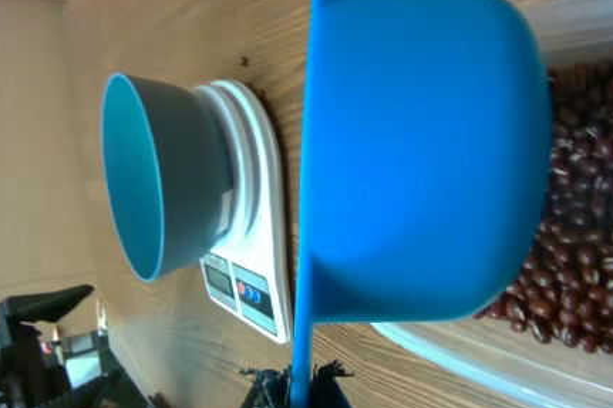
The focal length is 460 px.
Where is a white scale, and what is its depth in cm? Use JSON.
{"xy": [245, 263], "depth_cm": 40.4}
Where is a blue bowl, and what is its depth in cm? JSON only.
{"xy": [168, 179], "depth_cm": 30.5}
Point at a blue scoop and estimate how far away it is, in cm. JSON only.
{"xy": [428, 134], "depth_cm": 9.5}
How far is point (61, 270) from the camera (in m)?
1.055
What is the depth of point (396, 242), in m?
0.096
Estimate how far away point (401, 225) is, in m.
0.095
